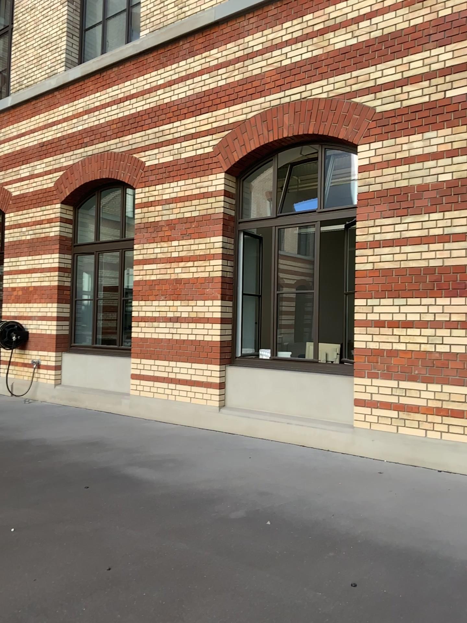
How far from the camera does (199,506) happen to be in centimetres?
376

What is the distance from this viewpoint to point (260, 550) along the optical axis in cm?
308

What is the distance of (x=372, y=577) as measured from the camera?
9.12 feet

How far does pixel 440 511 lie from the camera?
3.65 metres

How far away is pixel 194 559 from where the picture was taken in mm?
2951

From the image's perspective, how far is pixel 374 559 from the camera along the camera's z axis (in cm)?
296

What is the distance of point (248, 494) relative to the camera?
13.2 feet

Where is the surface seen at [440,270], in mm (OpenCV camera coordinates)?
(1856, -357, 4680)

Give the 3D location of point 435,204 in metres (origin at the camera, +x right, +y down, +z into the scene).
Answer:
(1.84, -0.96, 4.76)

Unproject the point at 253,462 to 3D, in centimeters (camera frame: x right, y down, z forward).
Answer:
(17, 142, 484)

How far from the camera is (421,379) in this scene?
4824 millimetres

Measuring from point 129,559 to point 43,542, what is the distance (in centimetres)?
60

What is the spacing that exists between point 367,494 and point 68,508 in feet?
7.30

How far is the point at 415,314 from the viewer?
4887 millimetres
